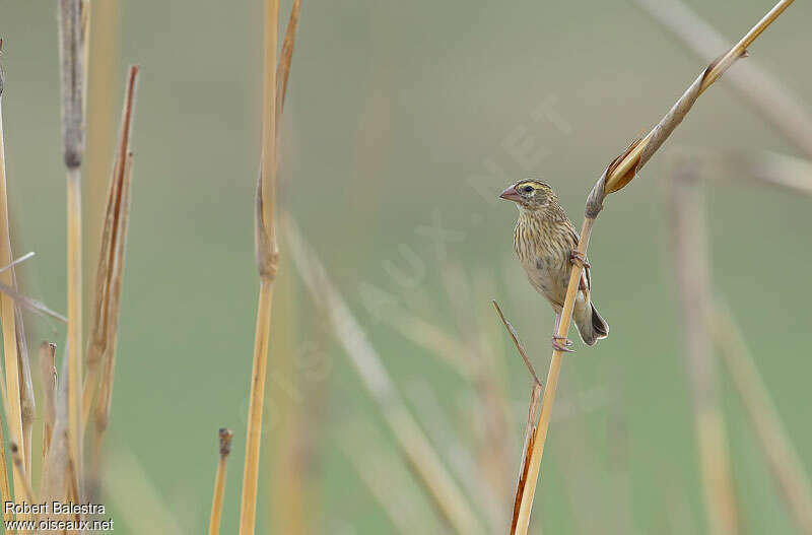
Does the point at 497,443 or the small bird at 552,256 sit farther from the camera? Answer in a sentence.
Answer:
Between the point at 497,443 and the small bird at 552,256, the more distant from the lens is the point at 497,443.
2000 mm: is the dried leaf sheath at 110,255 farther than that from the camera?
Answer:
No.
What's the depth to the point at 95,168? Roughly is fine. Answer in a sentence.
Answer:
From the lens, the point at 95,168 is about 120 cm away.
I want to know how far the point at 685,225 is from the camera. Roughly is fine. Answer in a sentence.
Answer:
The range from the camera to the point at 685,225 is 127 cm.
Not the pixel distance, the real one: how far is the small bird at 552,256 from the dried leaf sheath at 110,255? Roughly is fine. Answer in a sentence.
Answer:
The distance separating the small bird at 552,256 and the dried leaf sheath at 110,255 is roughly 30 cm.
